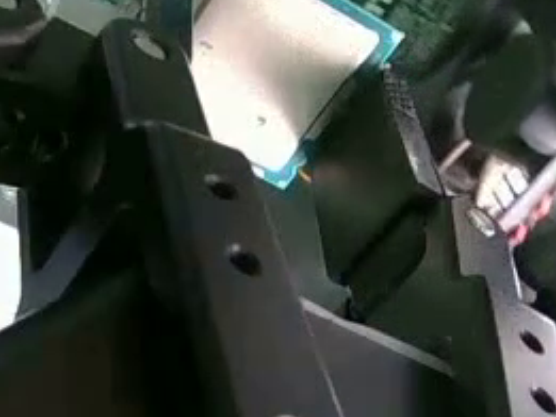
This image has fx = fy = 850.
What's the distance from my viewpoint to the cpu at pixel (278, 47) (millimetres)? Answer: ~151 millimetres
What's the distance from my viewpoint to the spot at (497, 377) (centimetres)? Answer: ~9.4 centimetres
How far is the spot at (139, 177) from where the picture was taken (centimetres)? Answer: ~9.1 centimetres
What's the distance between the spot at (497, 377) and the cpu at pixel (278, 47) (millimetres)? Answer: ~78 millimetres
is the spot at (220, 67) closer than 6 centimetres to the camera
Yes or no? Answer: No
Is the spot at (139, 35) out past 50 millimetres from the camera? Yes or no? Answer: Yes
